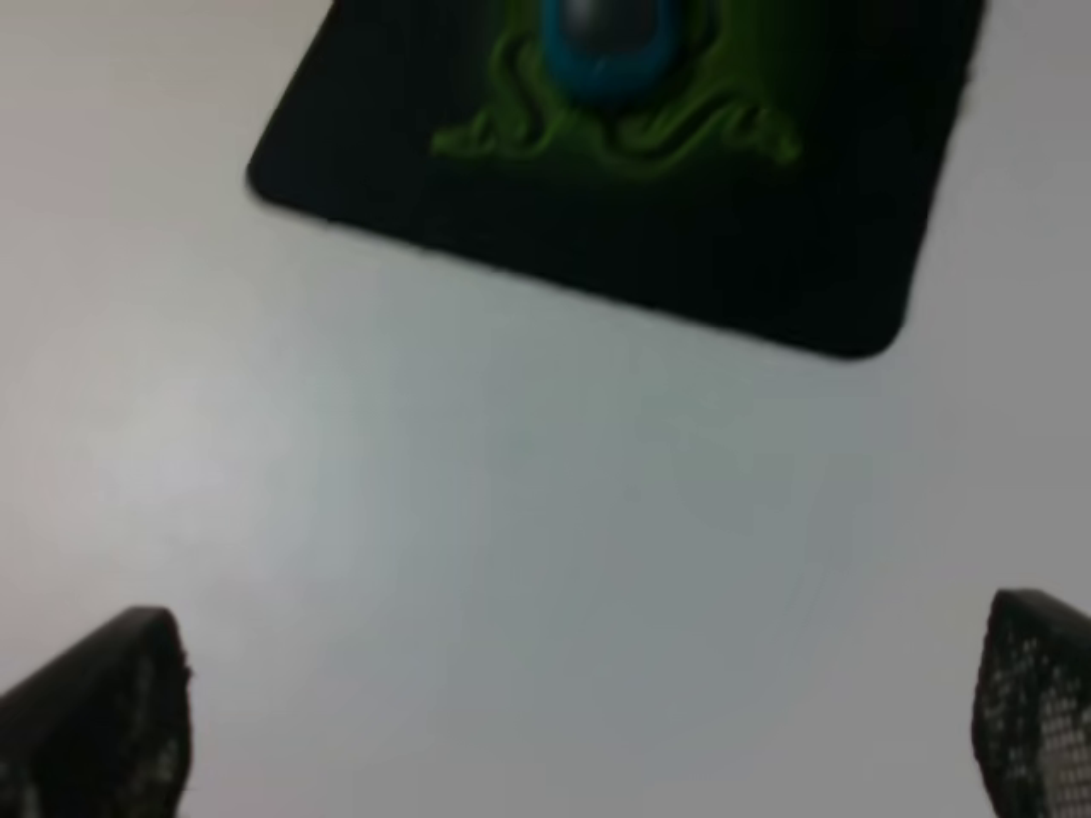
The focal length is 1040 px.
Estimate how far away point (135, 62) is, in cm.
47.8
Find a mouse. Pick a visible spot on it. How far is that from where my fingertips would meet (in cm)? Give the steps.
Where the fingertips would meet: at (570, 668), depth ≈ 12.0 cm
Mouse: at (607, 50), depth ≈ 42.0 cm
Forward = object depth - fingertip depth = 42.0 - 12.0 = 30.0 cm
Right of the fingertips ≈ 2.1 cm
Down from the fingertips ≈ -17.5 cm
Distance = sqrt(forward^2 + right^2 + down^2) = sqrt(30.0^2 + 2.1^2 + (-17.5)^2) = 34.8 cm
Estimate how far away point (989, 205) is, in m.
0.41
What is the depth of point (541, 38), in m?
0.46
